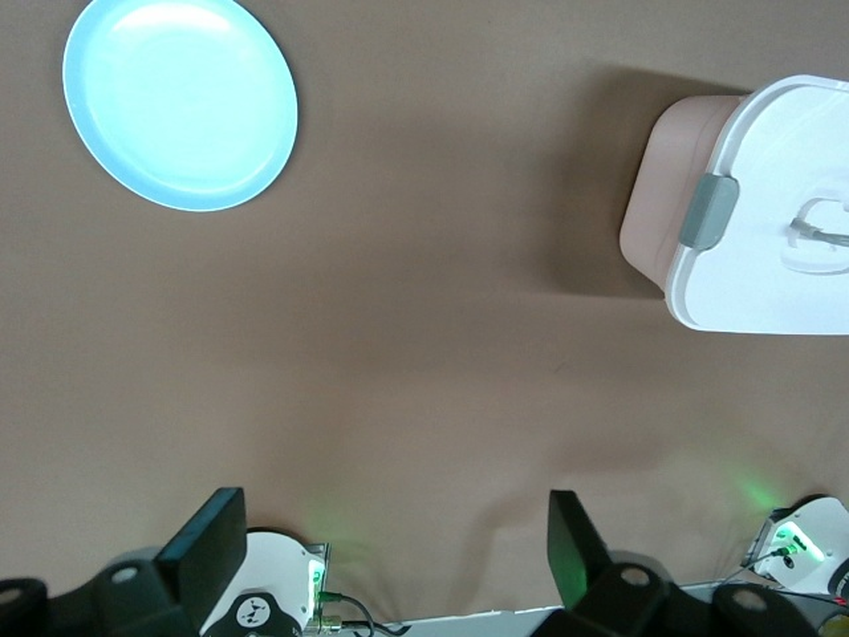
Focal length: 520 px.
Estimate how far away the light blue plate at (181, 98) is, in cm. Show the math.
Actual size: about 18.4 cm
Edges: (68, 105), (296, 105)
Size in pixels = 296 - 68 = 228 px
Distance from the camera = focal length * actual size / size in pixels = 520 * 18.4 / 228 = 42.0 cm
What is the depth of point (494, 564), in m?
0.859
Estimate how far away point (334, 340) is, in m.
0.598
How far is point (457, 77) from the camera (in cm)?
49.9
